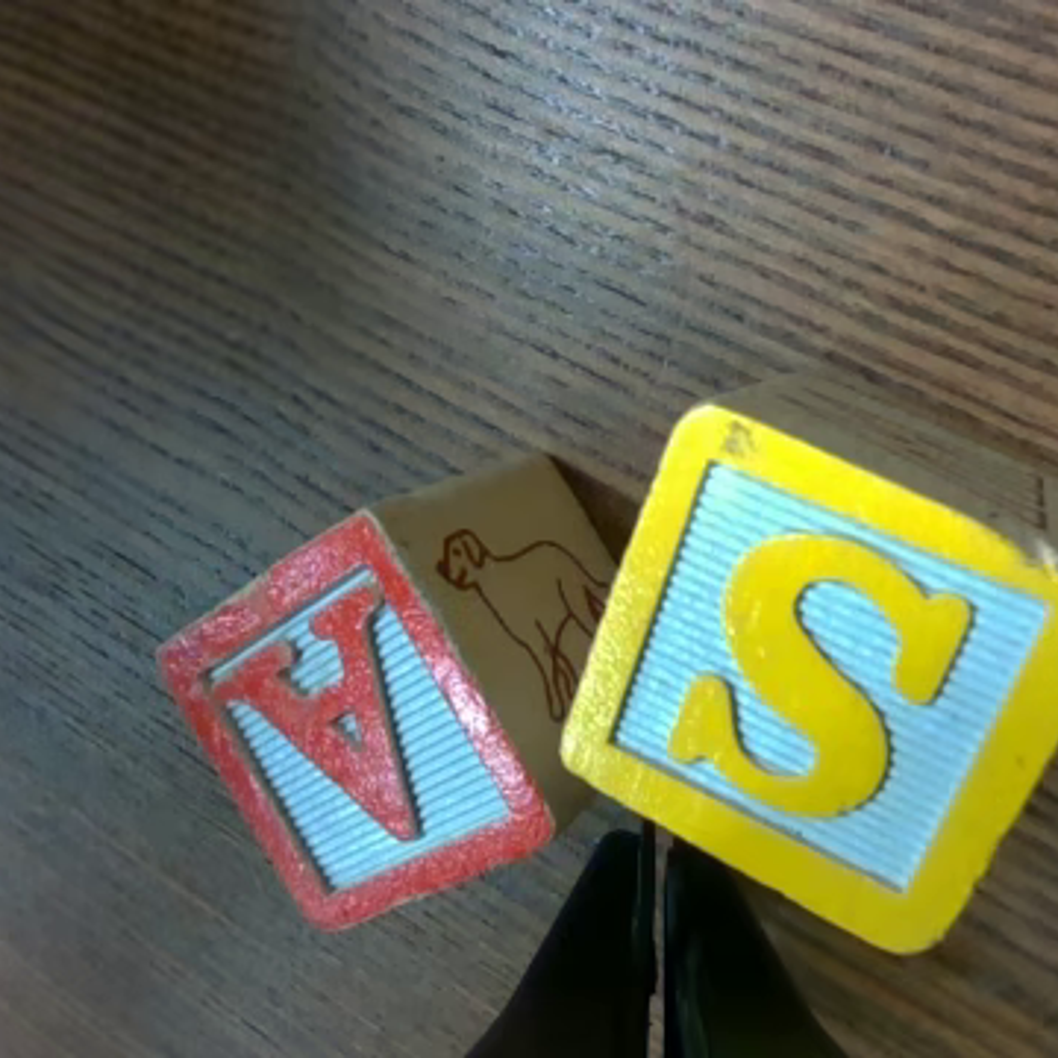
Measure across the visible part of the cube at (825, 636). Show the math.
True size ≈ 2.9 cm
Endpoints: (635, 536), (1048, 754)
Size in the image = √((1048 − 635)² + (754 − 536)²) = 467 px
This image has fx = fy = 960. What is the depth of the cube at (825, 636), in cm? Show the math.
Depth = focal length × true size ÷ size in the image = 960 × 2.9 ÷ 467 = 6.0 cm
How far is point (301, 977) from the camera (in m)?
0.13
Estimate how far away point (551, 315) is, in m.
0.10
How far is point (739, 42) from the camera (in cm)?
8.3
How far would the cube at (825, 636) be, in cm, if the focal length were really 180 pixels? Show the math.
Depth = focal length × true size ÷ size in the image = 180 × 2.9 ÷ 467 = 1.1 cm
